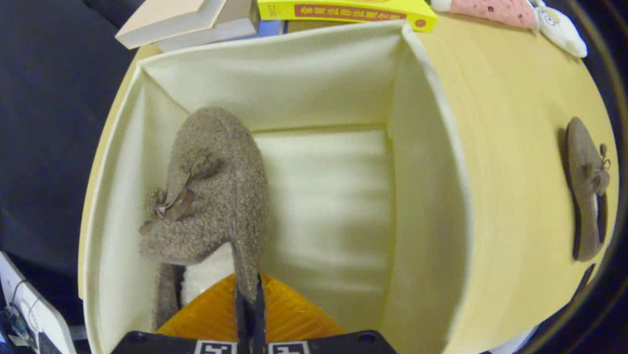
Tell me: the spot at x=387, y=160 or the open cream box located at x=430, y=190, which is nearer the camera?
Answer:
open cream box located at x=430, y=190
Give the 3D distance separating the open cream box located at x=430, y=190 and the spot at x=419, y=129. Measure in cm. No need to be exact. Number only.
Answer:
4
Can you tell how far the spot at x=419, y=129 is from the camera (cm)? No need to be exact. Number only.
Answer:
14
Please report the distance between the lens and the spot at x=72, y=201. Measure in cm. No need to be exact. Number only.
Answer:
48
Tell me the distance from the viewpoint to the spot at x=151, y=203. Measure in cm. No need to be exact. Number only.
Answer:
15
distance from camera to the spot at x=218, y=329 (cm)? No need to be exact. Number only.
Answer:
7
